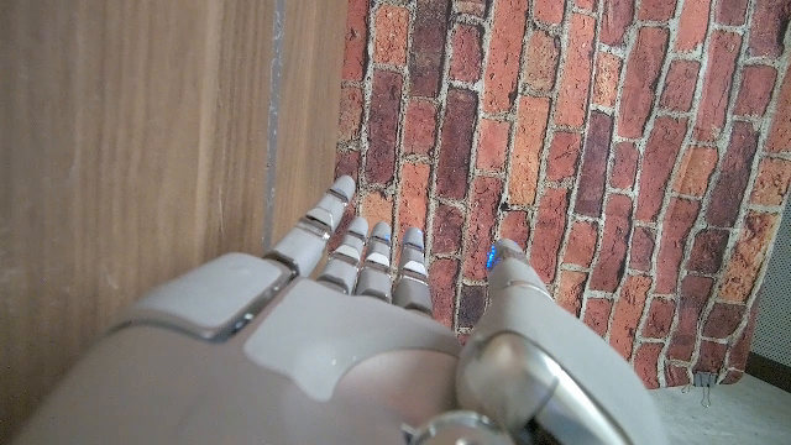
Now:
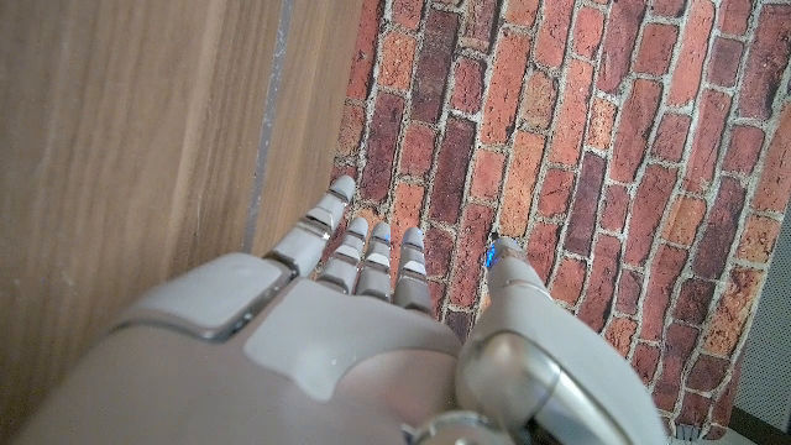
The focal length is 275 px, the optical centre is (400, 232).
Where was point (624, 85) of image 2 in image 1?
[628, 36]
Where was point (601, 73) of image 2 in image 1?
[603, 25]
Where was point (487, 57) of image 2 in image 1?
[484, 21]
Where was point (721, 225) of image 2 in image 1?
[734, 172]
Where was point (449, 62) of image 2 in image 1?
[445, 30]
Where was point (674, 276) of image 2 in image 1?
[687, 228]
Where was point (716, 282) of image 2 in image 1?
[730, 230]
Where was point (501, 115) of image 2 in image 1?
[502, 81]
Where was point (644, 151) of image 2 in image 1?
[652, 103]
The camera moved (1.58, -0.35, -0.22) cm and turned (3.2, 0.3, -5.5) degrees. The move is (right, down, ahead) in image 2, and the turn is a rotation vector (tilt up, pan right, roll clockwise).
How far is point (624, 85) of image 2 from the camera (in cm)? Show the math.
Match in image 1: (628, 36)
Lens distortion: small, but non-square pixels can throw off triangulation
Depth ≈ 52.5 cm
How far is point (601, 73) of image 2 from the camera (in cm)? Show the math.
Match in image 1: (603, 25)
Lens distortion: small, but non-square pixels can throw off triangulation
Depth ≈ 51.8 cm
